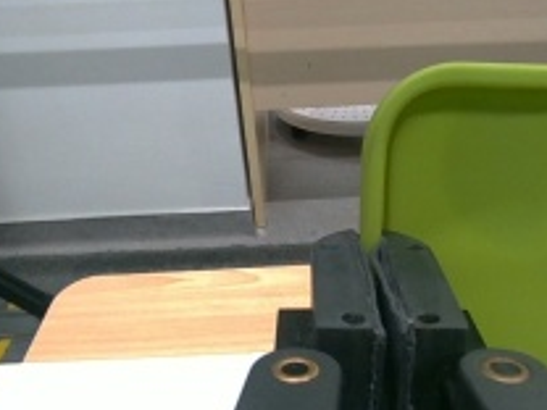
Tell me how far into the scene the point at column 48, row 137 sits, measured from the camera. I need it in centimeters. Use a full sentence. In this image, the depth of the point at column 48, row 137 is roughly 135.7 centimeters.
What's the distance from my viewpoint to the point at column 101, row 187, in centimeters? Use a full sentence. The depth of the point at column 101, row 187 is 143.1 centimeters.
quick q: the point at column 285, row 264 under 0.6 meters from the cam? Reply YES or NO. NO
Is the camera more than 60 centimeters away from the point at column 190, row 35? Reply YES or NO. YES
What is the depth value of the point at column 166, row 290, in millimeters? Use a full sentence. The point at column 166, row 290 is at a depth of 368 millimeters.
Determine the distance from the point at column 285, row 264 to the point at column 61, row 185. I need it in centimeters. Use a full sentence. The segment joining the point at column 285, row 264 and the point at column 61, row 185 has a length of 57.7 centimeters.
